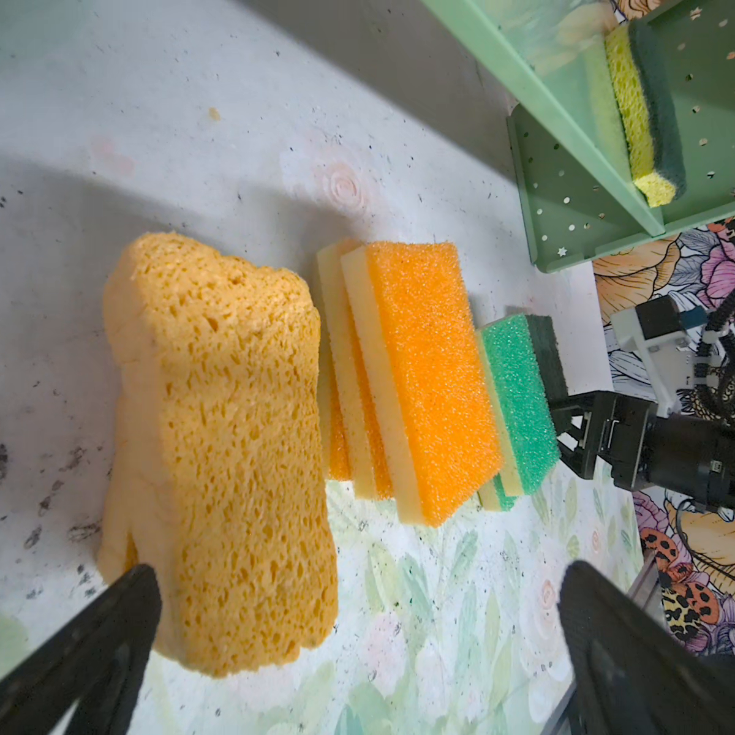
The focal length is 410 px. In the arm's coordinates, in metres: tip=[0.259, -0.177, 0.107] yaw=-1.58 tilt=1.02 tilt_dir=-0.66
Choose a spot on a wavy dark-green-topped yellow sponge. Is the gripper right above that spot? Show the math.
Wavy dark-green-topped yellow sponge: pixel (632, 47)
Going straight down, the gripper lands at: (270, 571)
Gap right in the picture ≈ 0.220 m
Gap up in the picture ≈ 0.293 m
Picture right, in the arm's axes = (cos(yaw), sin(yaw)) = (cos(-1.58), sin(-1.58)) = (-0.009, -1.000)
Picture up, in the arm's axes = (-sin(yaw), cos(yaw)) = (1.000, -0.009)
Move = gap right * picture right + gap up * picture up = 0.220 * (-0.009, -1.000) + 0.293 * (1.000, -0.009) = (0.291, -0.223) m
Target = tip + move = (0.259, -0.177) + (0.291, -0.223) = (0.550, -0.400) m
Distance to move = sqrt(0.291^2 + (-0.223)^2) = 0.367 m
Lined up (within 0.02 m)? 0.367 >= 0.02, so no
